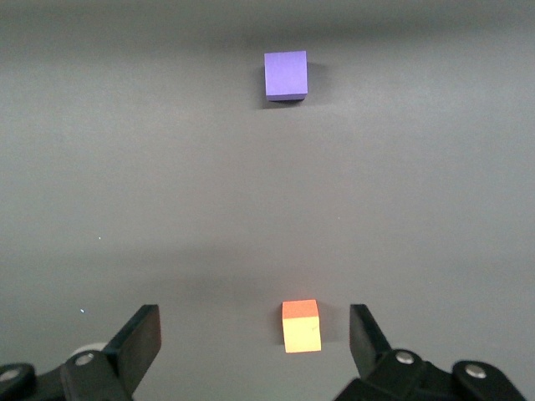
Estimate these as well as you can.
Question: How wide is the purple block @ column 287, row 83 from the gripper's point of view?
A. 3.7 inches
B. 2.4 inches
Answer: B. 2.4 inches

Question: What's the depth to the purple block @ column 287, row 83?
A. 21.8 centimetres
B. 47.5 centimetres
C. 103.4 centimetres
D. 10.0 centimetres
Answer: B. 47.5 centimetres

